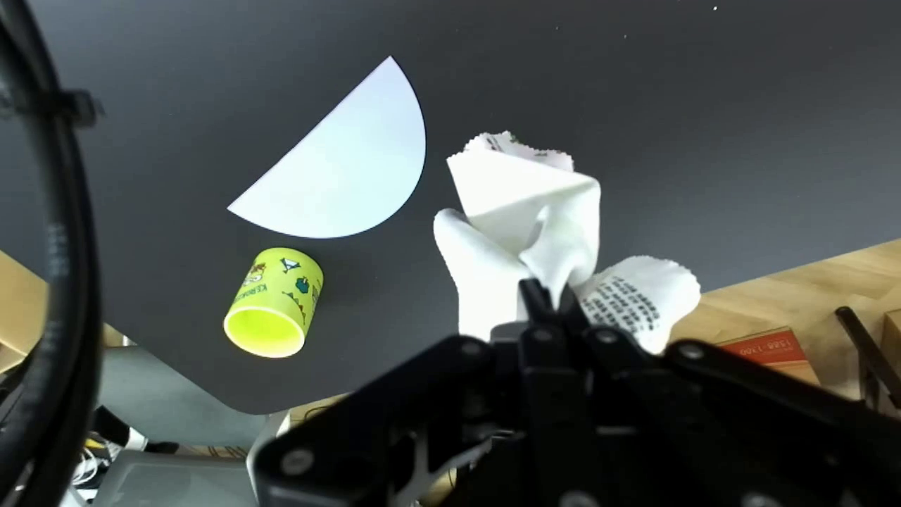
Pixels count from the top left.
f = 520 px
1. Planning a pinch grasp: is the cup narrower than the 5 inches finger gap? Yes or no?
Yes.
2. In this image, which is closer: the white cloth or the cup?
The white cloth.
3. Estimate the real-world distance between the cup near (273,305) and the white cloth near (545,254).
17.4 inches.
